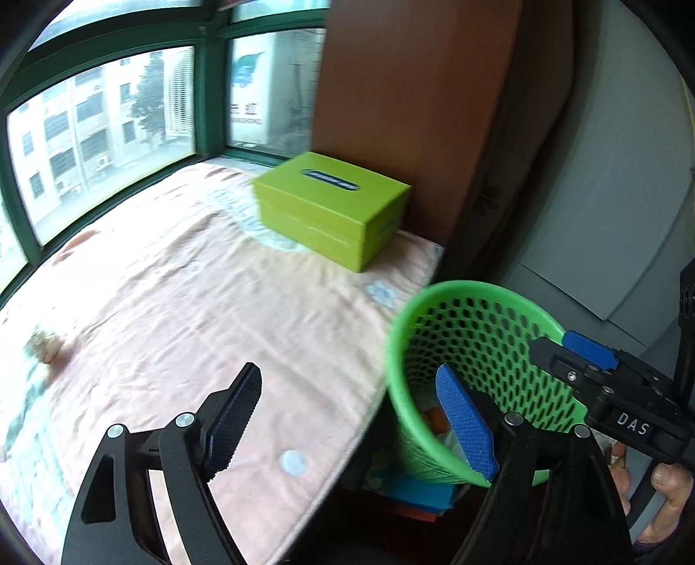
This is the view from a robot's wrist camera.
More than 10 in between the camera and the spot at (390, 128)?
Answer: Yes.
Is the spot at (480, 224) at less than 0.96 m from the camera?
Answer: Yes.
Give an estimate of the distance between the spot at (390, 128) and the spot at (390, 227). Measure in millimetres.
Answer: ~166 mm.
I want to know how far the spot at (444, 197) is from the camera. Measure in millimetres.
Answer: ~397 mm.
